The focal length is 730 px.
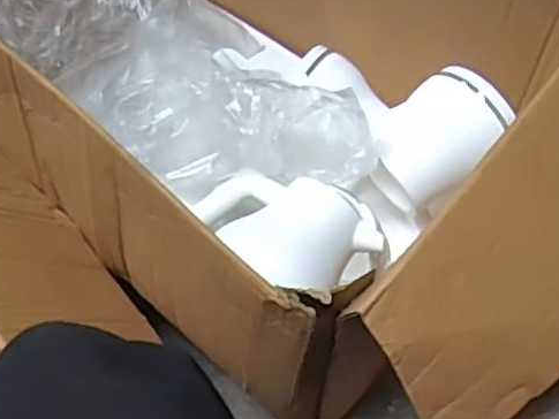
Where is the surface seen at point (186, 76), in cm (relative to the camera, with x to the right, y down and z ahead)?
(-10.6, -15.1, 81.6)

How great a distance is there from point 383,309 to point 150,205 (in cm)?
19.2

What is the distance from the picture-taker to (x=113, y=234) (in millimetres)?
647

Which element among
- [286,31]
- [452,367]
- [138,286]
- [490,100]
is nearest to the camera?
[452,367]

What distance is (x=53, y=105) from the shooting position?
1.944 feet

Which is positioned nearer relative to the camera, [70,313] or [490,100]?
[70,313]

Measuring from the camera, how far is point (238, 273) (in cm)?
50.6

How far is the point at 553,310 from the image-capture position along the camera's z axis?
60.4 cm

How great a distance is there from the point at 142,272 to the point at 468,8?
484 millimetres

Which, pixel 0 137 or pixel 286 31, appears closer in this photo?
pixel 0 137

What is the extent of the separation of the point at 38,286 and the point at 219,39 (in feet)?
1.347

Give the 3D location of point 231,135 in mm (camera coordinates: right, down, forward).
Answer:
(-50, -76, 741)

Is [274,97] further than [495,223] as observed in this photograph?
Yes

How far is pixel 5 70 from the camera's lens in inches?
24.61

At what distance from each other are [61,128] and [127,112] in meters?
0.173

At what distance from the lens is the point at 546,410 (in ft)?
2.604

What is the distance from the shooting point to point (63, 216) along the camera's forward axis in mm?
721

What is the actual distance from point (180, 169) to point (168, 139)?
32mm

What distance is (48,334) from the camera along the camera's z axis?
0.382 m

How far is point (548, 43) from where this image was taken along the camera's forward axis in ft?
2.597

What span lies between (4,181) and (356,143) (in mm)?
361

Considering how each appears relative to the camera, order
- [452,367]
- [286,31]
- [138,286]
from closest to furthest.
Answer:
[452,367]
[138,286]
[286,31]

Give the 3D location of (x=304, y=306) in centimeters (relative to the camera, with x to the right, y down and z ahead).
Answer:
(1.7, 6.5, 48.6)
